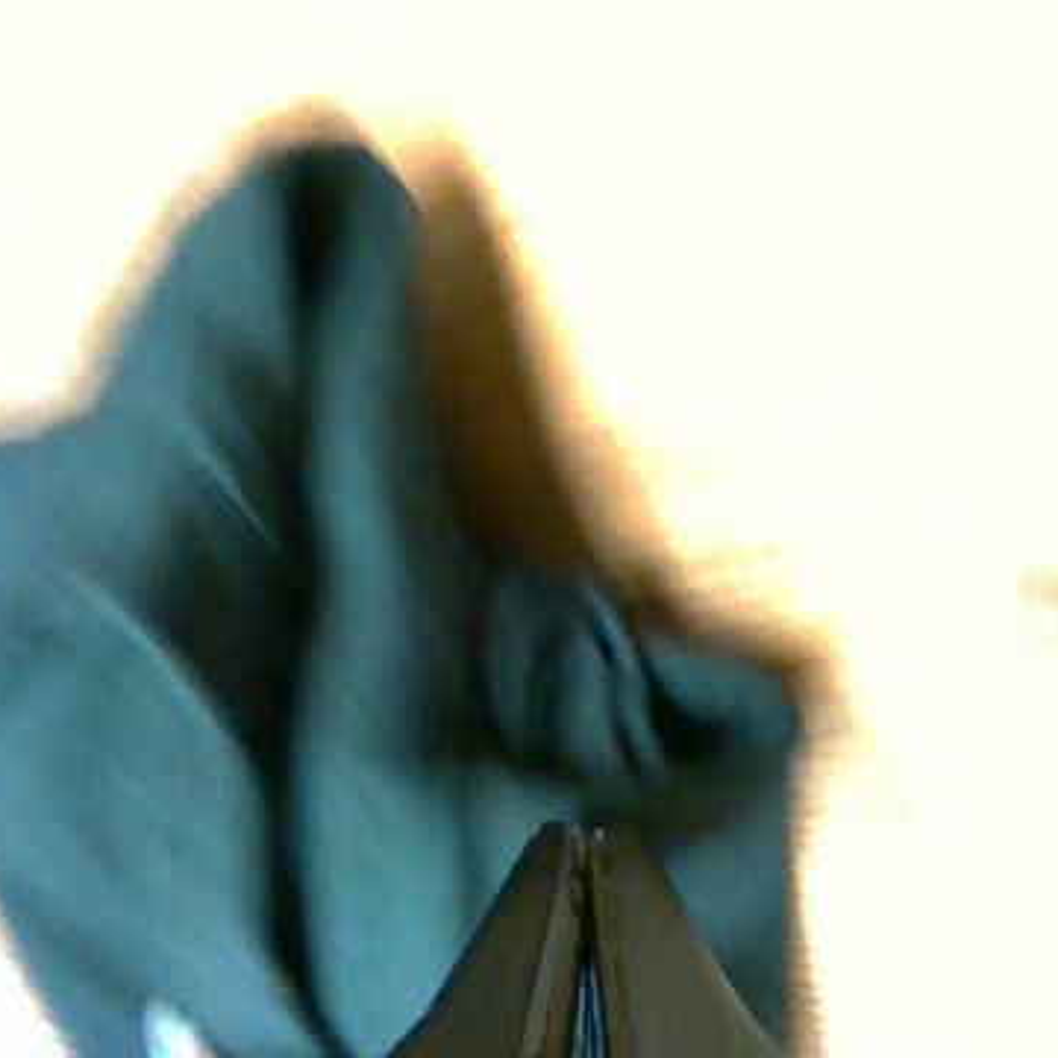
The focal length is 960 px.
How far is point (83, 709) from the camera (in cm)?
14.1
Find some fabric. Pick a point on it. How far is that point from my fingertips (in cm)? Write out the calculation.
Where the fingertips would meet: pixel (583, 875), depth ~ 9.5 cm
Fabric: pixel (277, 703), depth ~ 13.9 cm
Forward = object depth - fingertip depth = 13.9 - 9.5 = 4.4 cm
Right of the fingertips ~ -4.5 cm
Down from the fingertips ~ -0.9 cm
Straight-line distance = sqrt(forward**2 + right**2 + down**2) = sqrt(4.4**2 + (-4.5)**2 + (-0.9)**2) = 6.4 cm
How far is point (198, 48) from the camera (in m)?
0.172
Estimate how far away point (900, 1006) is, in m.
0.130
